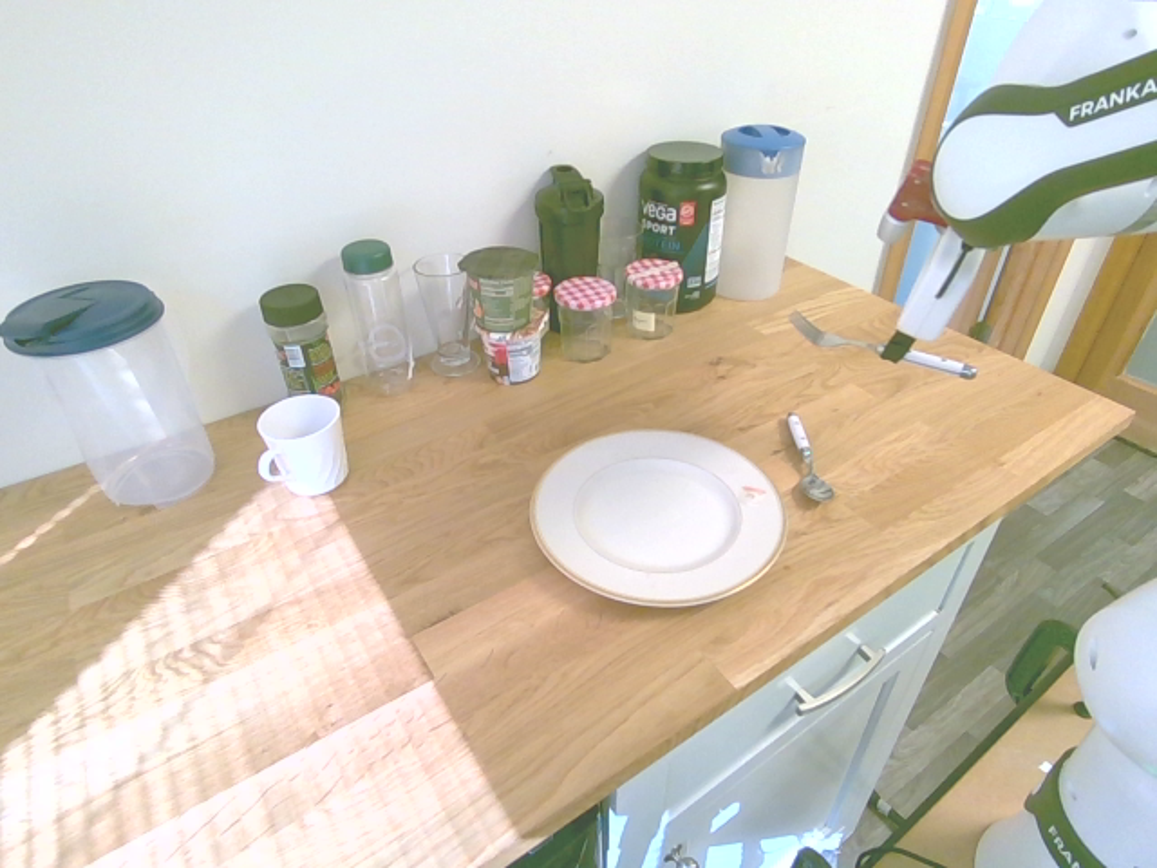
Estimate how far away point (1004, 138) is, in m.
0.429
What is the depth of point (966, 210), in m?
0.461
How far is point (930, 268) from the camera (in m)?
0.571
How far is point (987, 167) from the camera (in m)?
0.439
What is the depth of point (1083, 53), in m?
0.473
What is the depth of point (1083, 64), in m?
0.477
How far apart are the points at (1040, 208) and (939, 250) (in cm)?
14.7
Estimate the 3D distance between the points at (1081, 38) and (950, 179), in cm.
13.0
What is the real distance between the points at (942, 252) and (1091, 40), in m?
0.159
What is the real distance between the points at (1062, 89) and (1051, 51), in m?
0.115
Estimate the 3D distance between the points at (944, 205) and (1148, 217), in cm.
12.5
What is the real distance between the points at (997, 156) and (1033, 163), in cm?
2.2
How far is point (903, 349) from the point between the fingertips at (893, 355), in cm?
2.7
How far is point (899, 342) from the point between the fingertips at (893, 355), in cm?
3.3
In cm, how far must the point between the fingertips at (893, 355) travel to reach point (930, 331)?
15.2
